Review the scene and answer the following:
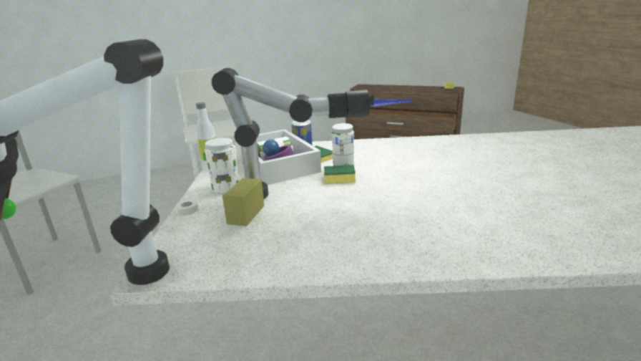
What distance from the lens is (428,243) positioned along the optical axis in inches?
35.03

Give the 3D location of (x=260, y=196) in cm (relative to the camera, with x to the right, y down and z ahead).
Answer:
(-16.1, 4.3, 107.1)

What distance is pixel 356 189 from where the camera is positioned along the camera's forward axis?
1.169 metres

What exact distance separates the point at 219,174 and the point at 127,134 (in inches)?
18.73

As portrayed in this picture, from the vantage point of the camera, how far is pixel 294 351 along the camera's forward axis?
5.010 feet

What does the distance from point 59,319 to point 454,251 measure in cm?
176.7

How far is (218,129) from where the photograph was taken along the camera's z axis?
278.8cm

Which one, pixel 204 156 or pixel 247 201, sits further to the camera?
pixel 204 156

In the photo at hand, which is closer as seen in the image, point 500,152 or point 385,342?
point 500,152

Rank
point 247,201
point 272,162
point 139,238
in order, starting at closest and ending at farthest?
point 139,238 → point 247,201 → point 272,162

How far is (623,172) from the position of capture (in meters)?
1.184

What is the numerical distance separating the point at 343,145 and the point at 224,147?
36.1 centimetres

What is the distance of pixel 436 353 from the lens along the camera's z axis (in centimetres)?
148.4

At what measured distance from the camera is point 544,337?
1.526 meters

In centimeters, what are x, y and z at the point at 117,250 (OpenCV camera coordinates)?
(-115.6, 39.8, 225.8)

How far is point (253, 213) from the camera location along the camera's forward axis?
1.033 meters

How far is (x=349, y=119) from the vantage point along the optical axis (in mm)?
2929

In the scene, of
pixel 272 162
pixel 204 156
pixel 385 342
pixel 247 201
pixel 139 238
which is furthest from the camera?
pixel 385 342

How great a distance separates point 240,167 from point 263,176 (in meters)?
0.203

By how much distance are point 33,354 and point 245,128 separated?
1.366m

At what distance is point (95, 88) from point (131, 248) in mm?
320

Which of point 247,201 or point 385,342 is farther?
point 385,342

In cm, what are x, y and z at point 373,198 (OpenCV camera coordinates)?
(14.9, 5.1, 110.7)
